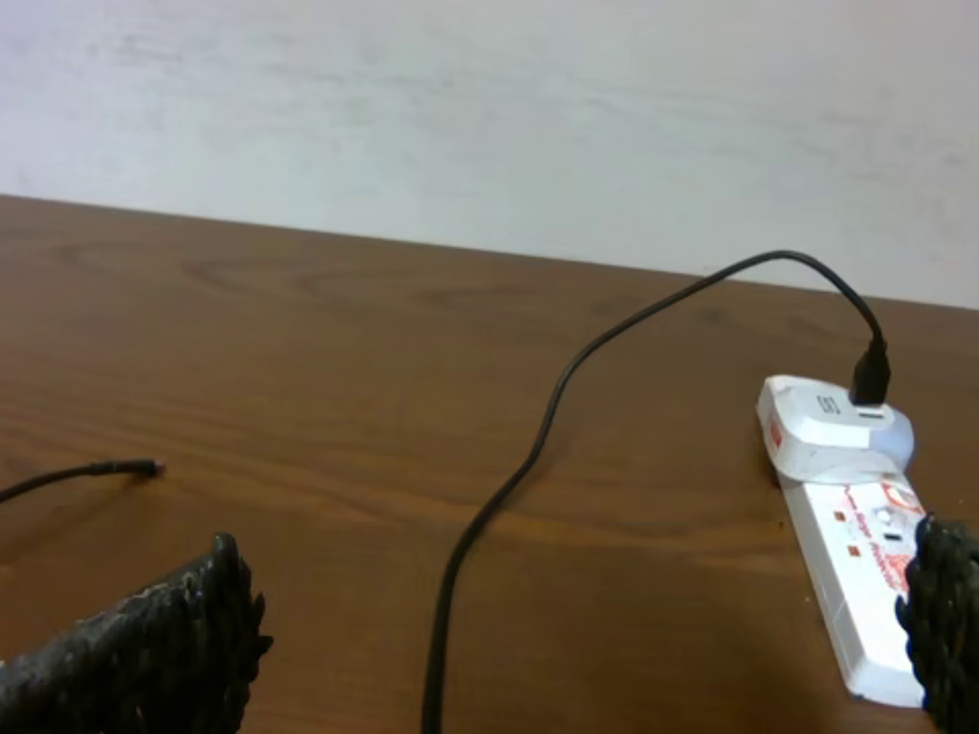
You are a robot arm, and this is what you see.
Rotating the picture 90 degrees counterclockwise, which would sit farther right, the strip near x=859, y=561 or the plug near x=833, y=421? The strip
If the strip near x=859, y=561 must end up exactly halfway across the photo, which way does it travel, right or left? Left
